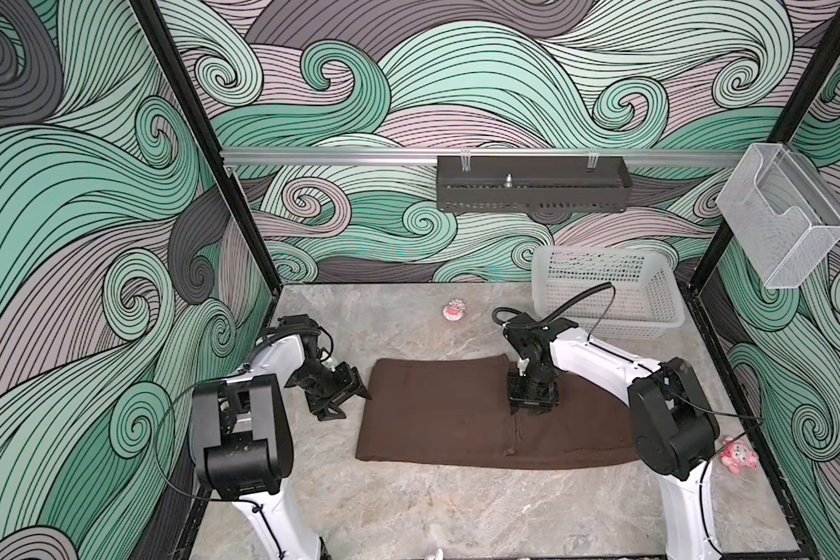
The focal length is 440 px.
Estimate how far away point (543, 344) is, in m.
0.732
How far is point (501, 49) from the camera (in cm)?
83.4
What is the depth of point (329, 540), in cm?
81.2
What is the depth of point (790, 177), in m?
0.899
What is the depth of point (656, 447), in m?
0.554
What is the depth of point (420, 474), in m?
0.894
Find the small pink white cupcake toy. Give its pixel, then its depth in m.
(455, 311), 1.147 m
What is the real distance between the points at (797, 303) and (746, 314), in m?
0.160
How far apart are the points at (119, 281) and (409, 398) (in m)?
0.573
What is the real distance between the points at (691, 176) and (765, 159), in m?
0.146
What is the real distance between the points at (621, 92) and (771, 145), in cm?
34.8
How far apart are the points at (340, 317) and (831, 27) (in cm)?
118.5
